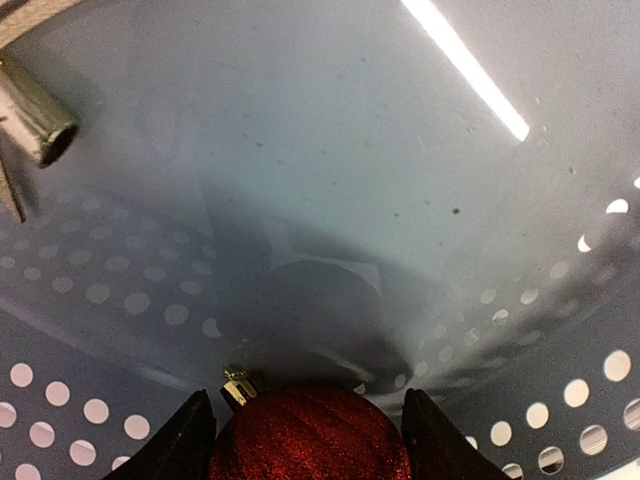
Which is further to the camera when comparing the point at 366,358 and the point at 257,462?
the point at 366,358

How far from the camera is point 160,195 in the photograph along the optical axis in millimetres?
61

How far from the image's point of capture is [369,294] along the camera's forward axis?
7.7 centimetres

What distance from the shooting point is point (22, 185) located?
6.0 cm

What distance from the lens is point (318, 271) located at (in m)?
0.073

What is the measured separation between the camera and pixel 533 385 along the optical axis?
72mm

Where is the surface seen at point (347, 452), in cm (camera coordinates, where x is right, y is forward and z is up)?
(0.9, 6.9, -5.1)

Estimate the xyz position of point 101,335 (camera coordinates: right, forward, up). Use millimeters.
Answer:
(-71, 97, -34)

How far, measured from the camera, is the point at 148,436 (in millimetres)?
92

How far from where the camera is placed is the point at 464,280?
0.242 ft

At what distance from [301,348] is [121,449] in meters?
0.073

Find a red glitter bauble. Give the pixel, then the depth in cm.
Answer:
(311, 425), 7.5 cm

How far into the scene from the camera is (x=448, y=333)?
0.086m

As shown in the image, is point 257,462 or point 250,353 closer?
point 257,462

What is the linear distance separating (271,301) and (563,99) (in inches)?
2.97

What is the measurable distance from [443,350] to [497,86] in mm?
75

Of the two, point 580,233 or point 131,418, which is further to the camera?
point 131,418
